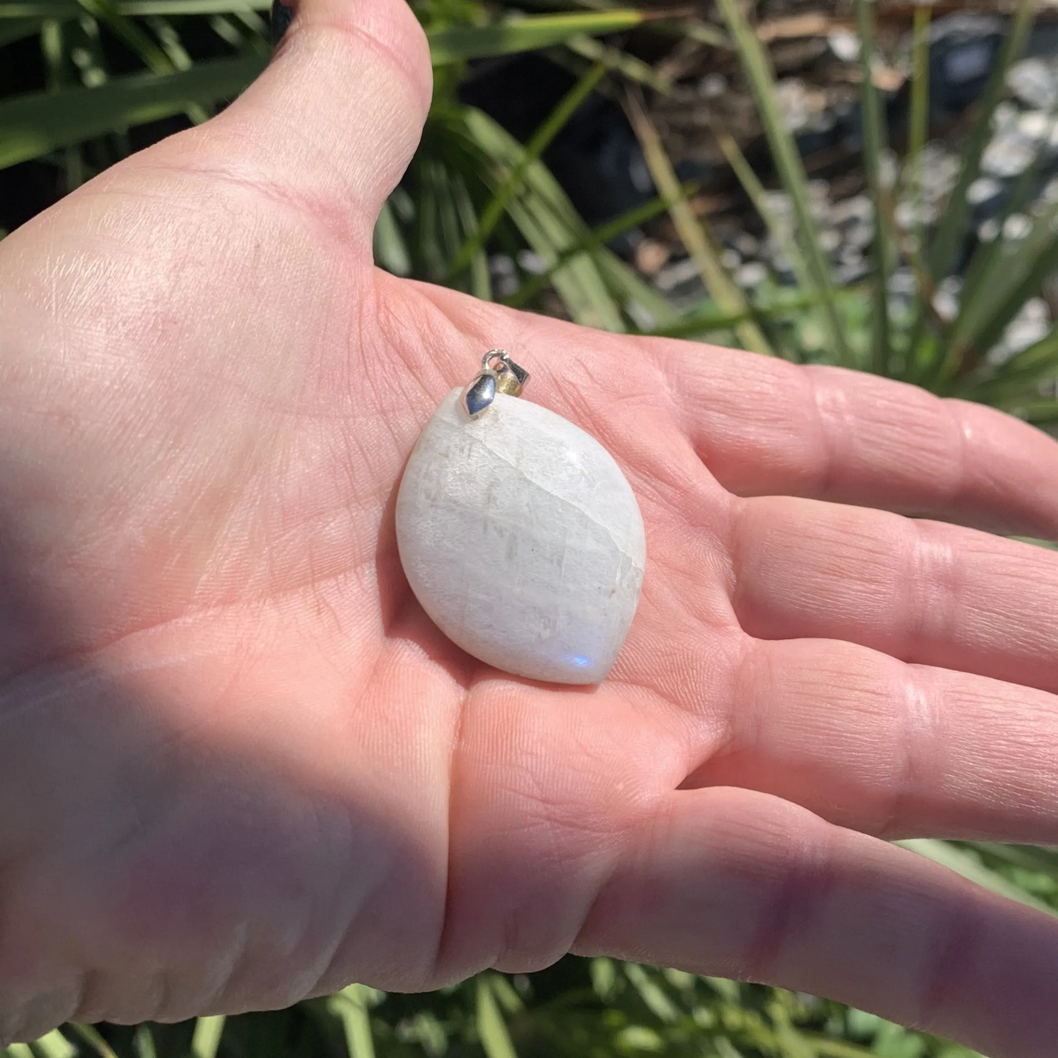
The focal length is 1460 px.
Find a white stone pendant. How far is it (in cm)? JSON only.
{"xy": [520, 531], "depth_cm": 19.0}
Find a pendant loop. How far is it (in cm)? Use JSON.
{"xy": [493, 382], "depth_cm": 19.1}
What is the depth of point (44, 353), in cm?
16.7
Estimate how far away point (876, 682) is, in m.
0.190
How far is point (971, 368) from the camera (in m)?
0.277
